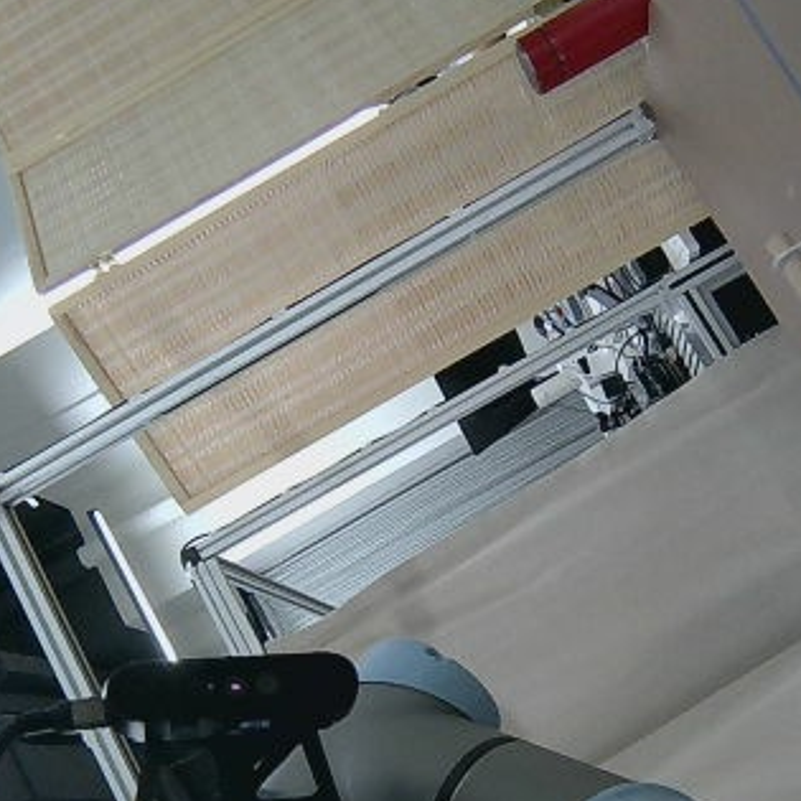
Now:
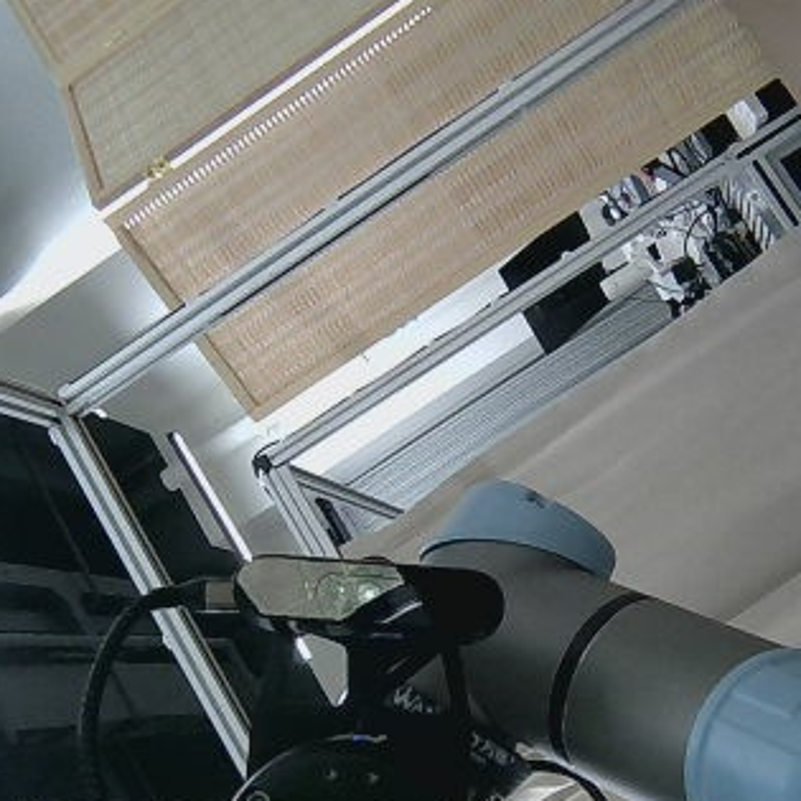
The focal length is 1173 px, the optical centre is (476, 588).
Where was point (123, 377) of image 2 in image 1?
[59, 469]
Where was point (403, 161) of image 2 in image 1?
[353, 277]
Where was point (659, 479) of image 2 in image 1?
[586, 592]
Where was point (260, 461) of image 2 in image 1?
[188, 553]
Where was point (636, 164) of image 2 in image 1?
[575, 288]
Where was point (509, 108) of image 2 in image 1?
[459, 234]
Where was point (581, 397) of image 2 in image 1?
[512, 508]
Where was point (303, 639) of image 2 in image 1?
moved
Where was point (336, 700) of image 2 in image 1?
moved
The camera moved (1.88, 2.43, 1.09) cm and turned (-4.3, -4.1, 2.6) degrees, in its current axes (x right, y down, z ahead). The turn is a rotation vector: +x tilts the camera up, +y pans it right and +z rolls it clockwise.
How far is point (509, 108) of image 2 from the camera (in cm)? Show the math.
Same point in image 1: (459, 234)
Lens distortion: small
With the camera's turn undone = (459, 234) rotated by (4.3, 4.1, -2.6) degrees = (525, 134)
Shift in y = 134 - 108 = 26 px
Pixels from centre = 134 - 588 = -454 px
Depth = (focal length * move down - pixels from centre * move ahead) / shift = (1173 * 2.43 - (-454) * 1.09) / 26 = (2850.39 - (-494.86)) / 26 = 3345.25 / 26 = 128.7 cm
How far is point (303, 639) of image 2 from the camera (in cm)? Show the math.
Same point in image 1: it moved, so can't triangulate
Estimated depth: about 41.1 cm
